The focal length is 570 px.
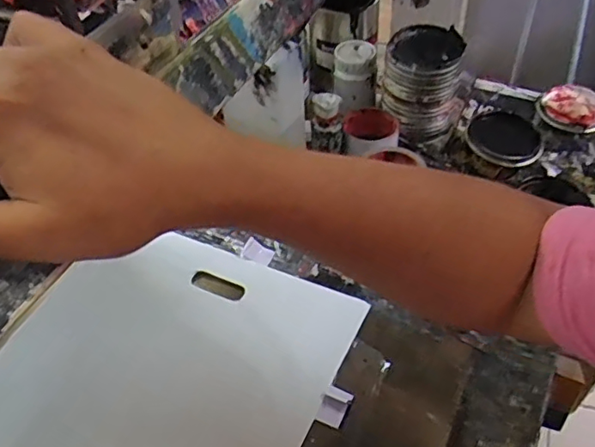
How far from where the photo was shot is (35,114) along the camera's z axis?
0.219m

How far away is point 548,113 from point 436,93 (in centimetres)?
22.5

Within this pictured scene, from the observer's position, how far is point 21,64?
232 mm

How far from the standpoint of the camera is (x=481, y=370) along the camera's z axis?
59.8 centimetres

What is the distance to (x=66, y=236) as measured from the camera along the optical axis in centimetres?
22.4

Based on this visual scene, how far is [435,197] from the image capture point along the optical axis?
299 millimetres

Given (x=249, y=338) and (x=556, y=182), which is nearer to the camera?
(x=249, y=338)

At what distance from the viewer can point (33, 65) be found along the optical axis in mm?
233

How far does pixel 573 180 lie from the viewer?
0.812m

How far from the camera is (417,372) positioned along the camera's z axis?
60.8 centimetres

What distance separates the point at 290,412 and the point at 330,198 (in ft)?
1.195

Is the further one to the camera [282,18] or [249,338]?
[249,338]

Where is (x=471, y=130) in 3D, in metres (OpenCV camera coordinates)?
(0.260, -0.139, 0.841)

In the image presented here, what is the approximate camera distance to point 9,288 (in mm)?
234

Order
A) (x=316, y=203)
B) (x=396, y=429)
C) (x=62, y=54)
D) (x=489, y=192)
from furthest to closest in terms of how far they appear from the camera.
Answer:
(x=396, y=429) → (x=489, y=192) → (x=316, y=203) → (x=62, y=54)

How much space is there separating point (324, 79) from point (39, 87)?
0.737 m

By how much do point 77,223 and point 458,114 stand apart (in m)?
0.786

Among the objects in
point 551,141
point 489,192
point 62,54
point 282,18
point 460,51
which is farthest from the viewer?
point 551,141

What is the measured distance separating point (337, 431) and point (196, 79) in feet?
1.320

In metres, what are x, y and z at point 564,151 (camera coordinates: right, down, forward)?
(0.401, -0.108, 0.844)

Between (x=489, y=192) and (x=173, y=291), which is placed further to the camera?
(x=173, y=291)

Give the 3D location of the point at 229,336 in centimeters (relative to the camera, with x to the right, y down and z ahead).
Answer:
(-7.7, 12.8, 64.4)

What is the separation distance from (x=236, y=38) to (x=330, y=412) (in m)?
0.395
